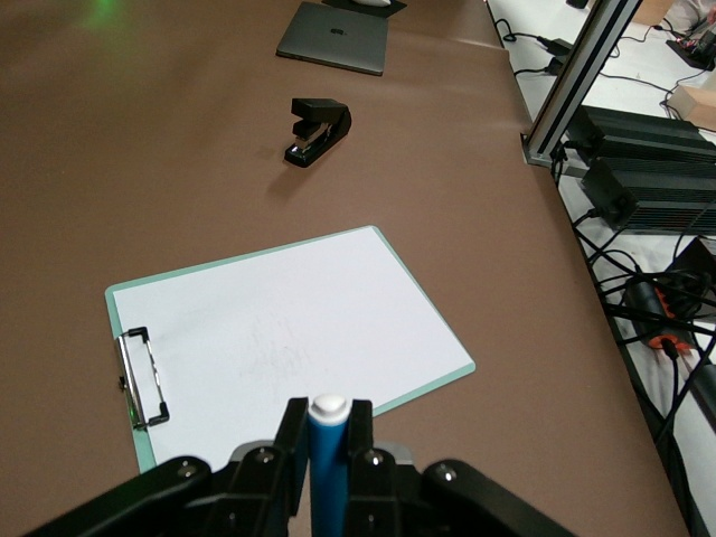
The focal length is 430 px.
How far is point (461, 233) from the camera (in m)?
0.577
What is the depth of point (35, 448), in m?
0.320
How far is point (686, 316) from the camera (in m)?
0.485
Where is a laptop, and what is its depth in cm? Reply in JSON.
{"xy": [324, 34], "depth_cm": 92.5}
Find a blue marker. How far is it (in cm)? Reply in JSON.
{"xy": [329, 411], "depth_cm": 13.8}
